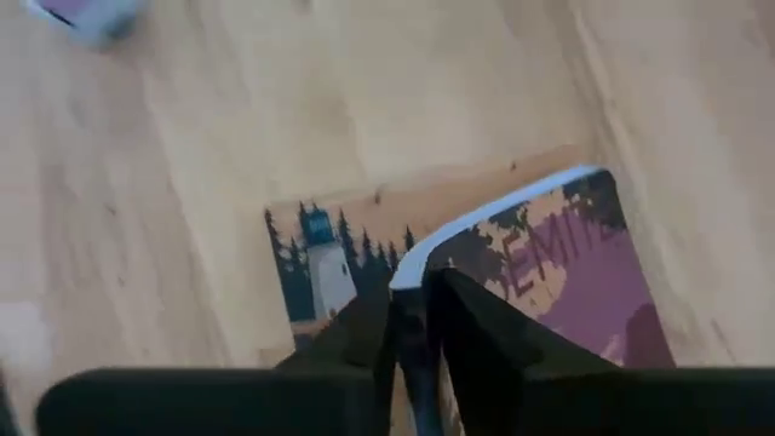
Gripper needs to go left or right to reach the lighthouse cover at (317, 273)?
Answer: left
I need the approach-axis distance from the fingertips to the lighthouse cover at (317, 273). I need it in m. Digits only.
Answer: 0.065
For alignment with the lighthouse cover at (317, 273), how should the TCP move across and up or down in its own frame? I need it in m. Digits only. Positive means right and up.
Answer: -0.042, -0.032
